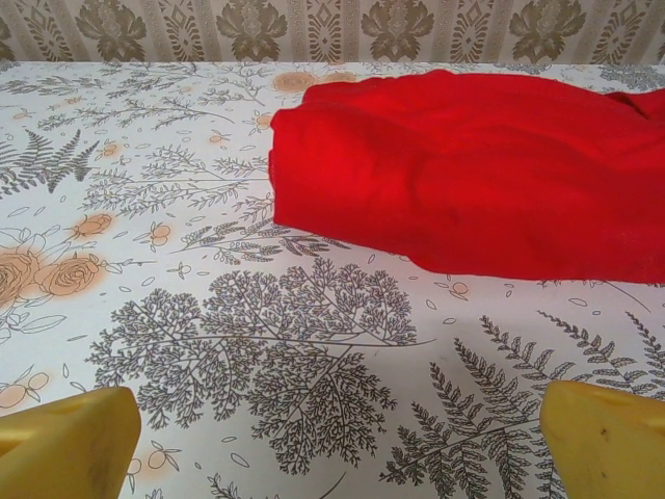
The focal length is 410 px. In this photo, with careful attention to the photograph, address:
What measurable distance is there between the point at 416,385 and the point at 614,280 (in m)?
0.121

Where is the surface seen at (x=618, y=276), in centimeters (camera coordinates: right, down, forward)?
(14.3, 1.4, 20.3)

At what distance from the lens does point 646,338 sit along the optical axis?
0.623 feet

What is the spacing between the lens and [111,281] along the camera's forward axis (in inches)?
8.63

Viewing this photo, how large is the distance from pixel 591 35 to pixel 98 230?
45.8 cm

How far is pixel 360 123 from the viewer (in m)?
0.206

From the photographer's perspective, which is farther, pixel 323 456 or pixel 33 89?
pixel 33 89

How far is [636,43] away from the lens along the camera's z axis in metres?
0.389

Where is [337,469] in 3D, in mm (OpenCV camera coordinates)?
(1, 85, 156)

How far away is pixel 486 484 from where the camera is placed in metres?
0.152

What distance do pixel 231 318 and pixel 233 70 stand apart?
276 millimetres

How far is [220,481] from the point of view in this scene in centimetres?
15.4

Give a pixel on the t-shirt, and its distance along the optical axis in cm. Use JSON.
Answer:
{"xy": [468, 171], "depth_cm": 19.6}

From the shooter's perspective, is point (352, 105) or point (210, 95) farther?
point (210, 95)

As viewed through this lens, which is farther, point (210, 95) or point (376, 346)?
point (210, 95)

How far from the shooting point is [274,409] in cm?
17.2

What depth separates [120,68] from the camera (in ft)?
1.280

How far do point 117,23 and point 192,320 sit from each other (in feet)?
1.162
